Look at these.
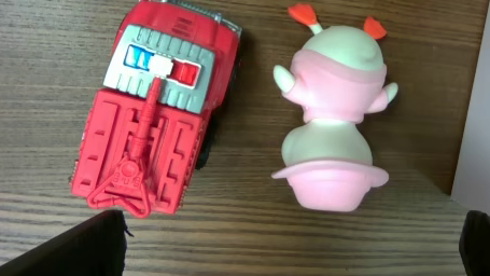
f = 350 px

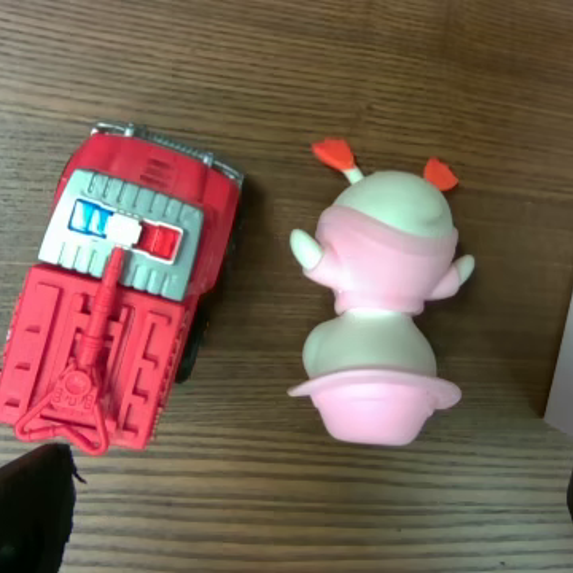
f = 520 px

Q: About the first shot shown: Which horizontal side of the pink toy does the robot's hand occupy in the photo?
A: left
